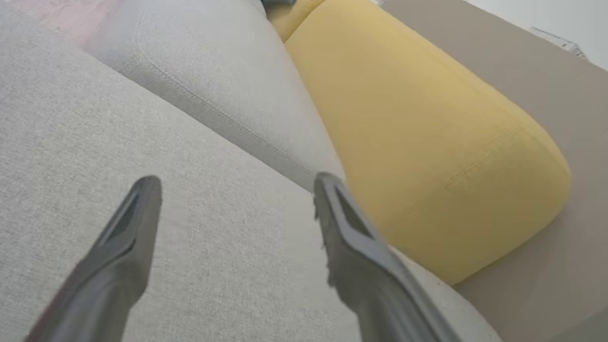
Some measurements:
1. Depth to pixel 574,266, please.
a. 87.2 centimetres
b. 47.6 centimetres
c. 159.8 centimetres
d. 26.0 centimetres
a.
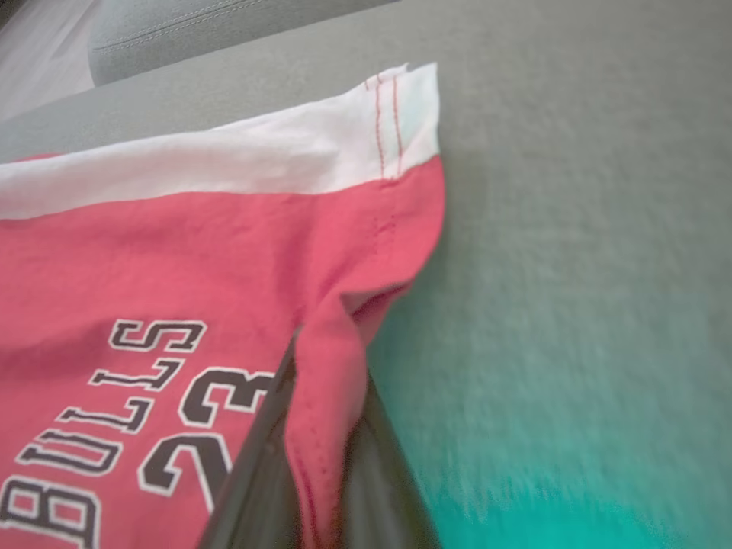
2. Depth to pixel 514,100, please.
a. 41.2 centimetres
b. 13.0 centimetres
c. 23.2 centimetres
b.
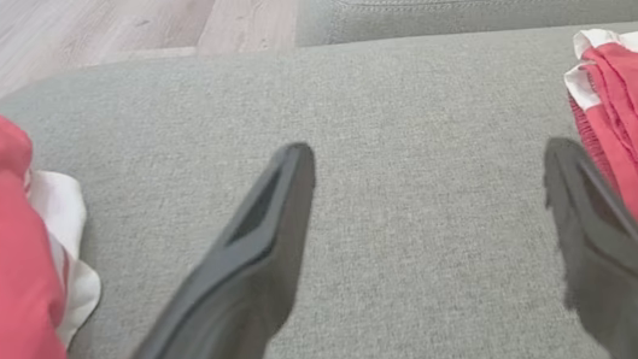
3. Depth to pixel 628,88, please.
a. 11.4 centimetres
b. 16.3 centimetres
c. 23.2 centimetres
c.
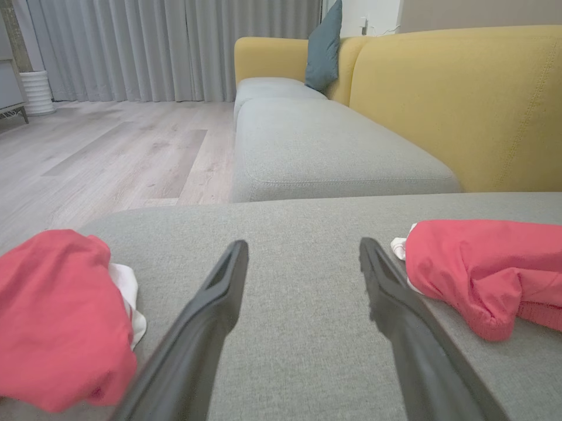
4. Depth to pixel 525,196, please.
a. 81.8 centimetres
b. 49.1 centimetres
b.
